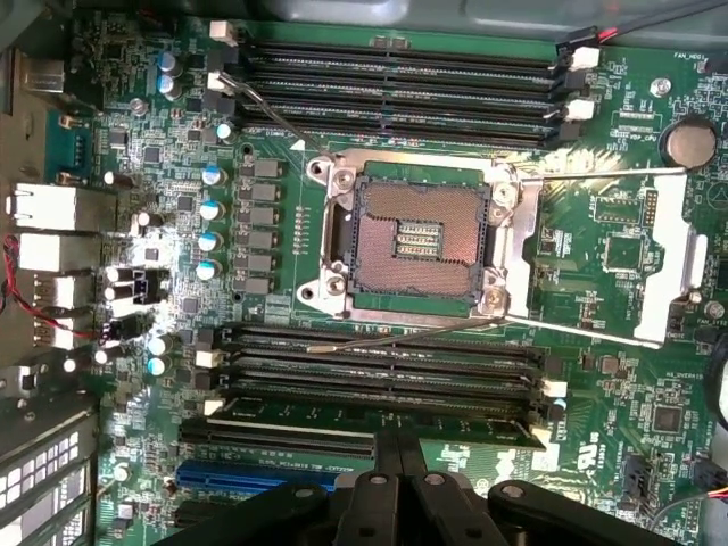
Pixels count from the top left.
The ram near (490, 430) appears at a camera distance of 18.8 centimetres.
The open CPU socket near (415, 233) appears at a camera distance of 20.1 centimetres.
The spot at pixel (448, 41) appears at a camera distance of 19.3 centimetres.
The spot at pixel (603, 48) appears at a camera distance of 19.3 centimetres.
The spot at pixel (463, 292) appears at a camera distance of 19.9 centimetres.
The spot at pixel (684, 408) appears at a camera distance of 20.2 centimetres.
